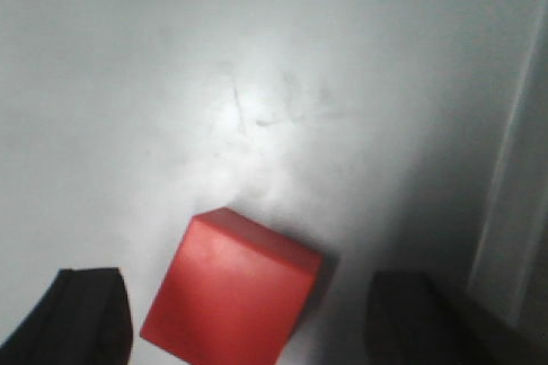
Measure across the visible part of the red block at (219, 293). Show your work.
Actual span ≈ 3.3 cm
Edge pixels: (170, 269), (292, 329)
Span in pixels = √((292 − 170)² + (329 − 269)²) = 136 px
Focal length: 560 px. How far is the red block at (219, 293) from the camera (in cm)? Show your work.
Depth = focal length × actual span ÷ span in pixels = 560 × 3.3 ÷ 136 = 13.6 cm
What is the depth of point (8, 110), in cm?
19.0
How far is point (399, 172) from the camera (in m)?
0.169
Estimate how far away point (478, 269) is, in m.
0.162
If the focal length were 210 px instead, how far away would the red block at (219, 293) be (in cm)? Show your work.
Depth = focal length × actual span ÷ span in pixels = 210 × 3.3 ÷ 136 = 5.1 cm
